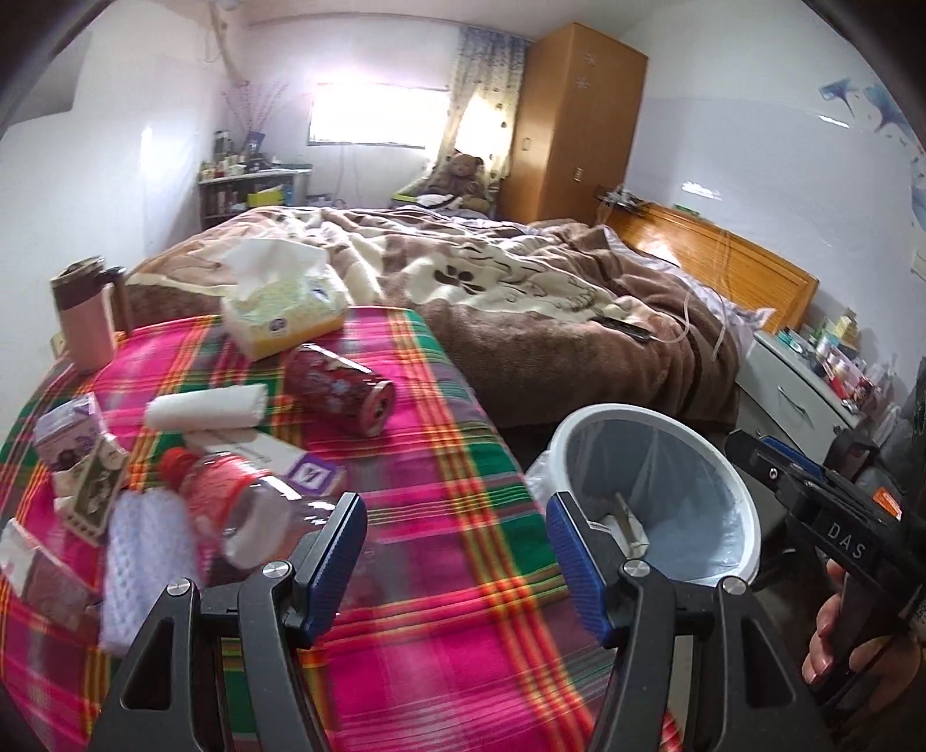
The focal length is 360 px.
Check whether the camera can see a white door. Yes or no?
No.
Point to the tissue box, then give the depth in cm.
(283, 307), 33 cm
Can you see a white bin? Yes or no?
Yes.
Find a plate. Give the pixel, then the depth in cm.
I can't tell, because I don't see any plate.
Estimate depth: the red cap at (176, 465). Give it in cm. Roughly is fine.
17 cm.
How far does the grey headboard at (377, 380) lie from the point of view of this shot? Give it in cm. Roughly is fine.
This photo doesn't show any grey headboard.
